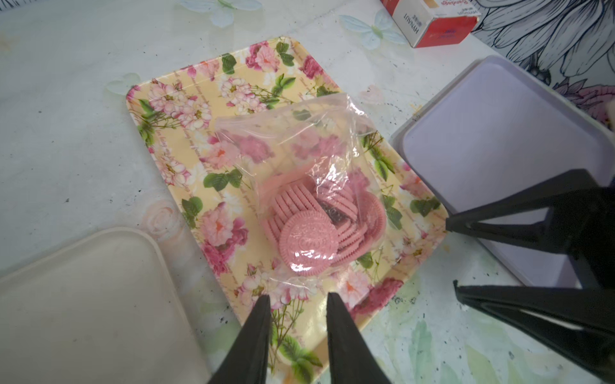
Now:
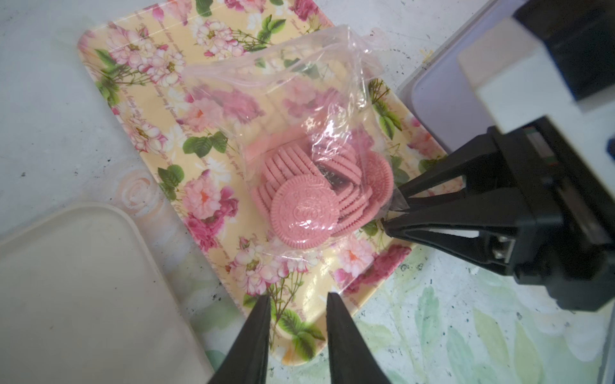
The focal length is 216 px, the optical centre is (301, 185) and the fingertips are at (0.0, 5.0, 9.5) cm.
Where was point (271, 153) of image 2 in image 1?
[279, 190]
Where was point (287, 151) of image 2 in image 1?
[294, 189]
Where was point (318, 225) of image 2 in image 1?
[320, 254]
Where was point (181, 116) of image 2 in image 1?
[204, 155]
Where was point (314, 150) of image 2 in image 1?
[318, 190]
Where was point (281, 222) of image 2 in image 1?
[288, 251]
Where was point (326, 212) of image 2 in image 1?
[327, 243]
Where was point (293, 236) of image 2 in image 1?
[298, 263]
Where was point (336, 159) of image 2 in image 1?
[336, 198]
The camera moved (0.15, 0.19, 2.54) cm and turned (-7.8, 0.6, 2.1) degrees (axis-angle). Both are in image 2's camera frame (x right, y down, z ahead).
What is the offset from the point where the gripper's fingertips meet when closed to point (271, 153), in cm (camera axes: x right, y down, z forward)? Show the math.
Same point in image 1: (279, 190)
Lens distortion: small
With the camera's turn undone = (279, 190) rotated by (7.8, -0.6, -2.1) degrees = (276, 161)
Disparity in y = 161 - 153 = 8 px, too small to triangulate
Depth ≈ 15.6 cm
Right of the camera = (x - centre x) · depth / focal length = (271 - 301) · 15.6 / 216 = -2.2 cm
Down from the camera = (y - centre y) · depth / focal length = (153 - 185) · 15.6 / 216 = -2.3 cm
Offset = (right, down, depth) - fingertips = (-2.2, -2.3, 15.6) - (0.0, 5.0, 9.5) = (-2.2, -7.3, 6.1) cm
Would closing now pinch that exact spot? no
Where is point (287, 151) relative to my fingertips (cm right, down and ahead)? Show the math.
Same point in image 1: (294, 189)
Lens distortion: small
With the camera's turn undone = (294, 189) rotated by (7.8, -0.6, -2.1) degrees = (291, 160)
Disparity in y = 160 - 151 = 9 px, too small to triangulate
Depth ≈ 15.1 cm
Right of the camera = (x - centre x) · depth / focal length = (287 - 301) · 15.1 / 216 = -1.0 cm
Down from the camera = (y - centre y) · depth / focal length = (151 - 185) · 15.1 / 216 = -2.4 cm
Offset = (right, down, depth) - fingertips = (-1.0, -2.4, 15.1) - (0.0, 5.0, 9.5) = (-1.0, -7.4, 5.6) cm
Would closing now pinch that exact spot? no
